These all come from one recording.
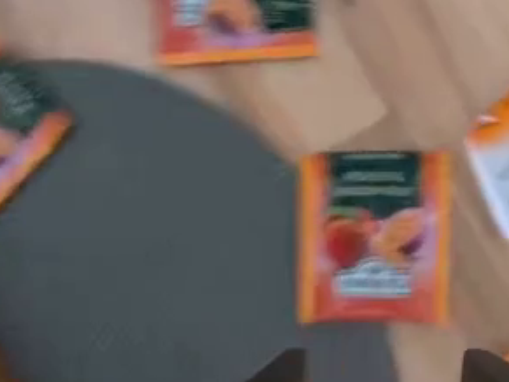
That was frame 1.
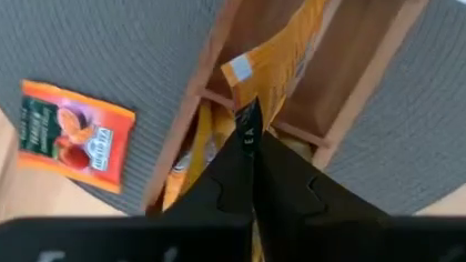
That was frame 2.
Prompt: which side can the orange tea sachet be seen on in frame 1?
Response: right

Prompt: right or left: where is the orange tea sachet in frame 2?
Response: left

